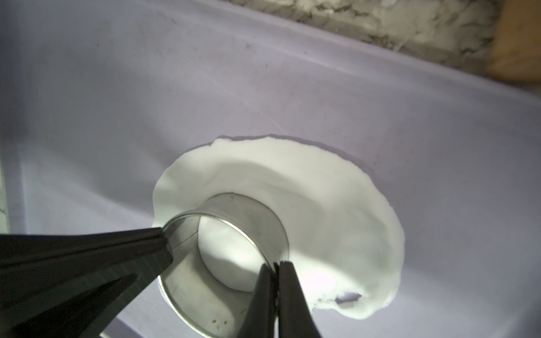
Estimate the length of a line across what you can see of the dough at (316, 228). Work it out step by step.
Physical size ≈ 14.1 cm
Edge pixels: (180, 156), (400, 272)
Size in pixels = √((400 − 180)² + (272 − 156)²) = 249 px
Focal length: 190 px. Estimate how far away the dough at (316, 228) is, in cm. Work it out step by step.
Depth = focal length × physical size / size in pixels = 190 × 14.1 / 249 = 10.8 cm
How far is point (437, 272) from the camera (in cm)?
9.4
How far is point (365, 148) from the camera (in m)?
0.09
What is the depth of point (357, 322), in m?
0.11
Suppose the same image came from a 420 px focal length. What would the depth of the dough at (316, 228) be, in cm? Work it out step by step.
Depth = focal length × physical size / size in pixels = 420 × 14.1 / 249 = 23.8 cm
